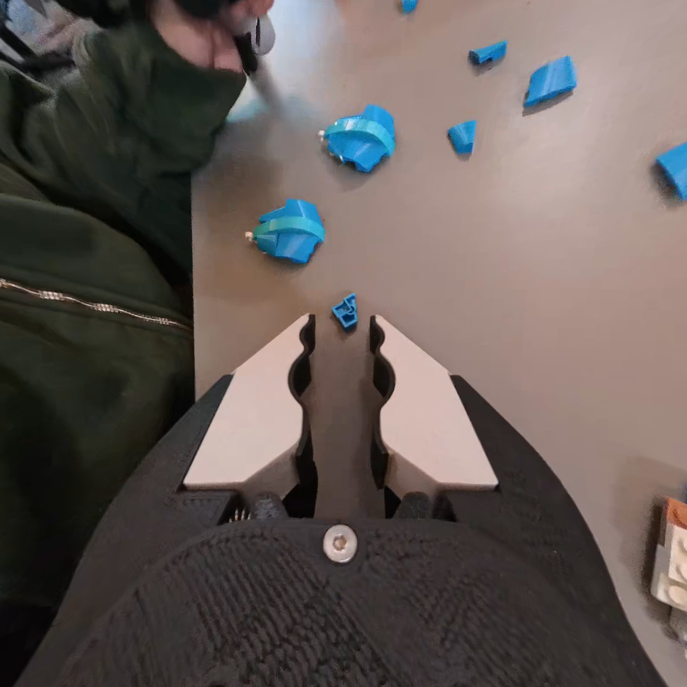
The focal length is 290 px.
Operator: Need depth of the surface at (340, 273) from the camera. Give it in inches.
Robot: about 6.8 in
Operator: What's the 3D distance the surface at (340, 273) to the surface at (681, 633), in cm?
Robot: about 19.2 cm
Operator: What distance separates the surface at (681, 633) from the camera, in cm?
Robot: about 9.2 cm
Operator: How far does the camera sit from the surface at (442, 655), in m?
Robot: about 0.039 m
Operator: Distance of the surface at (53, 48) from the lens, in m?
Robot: about 2.268 m
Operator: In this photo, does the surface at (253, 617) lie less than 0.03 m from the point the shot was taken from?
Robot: no
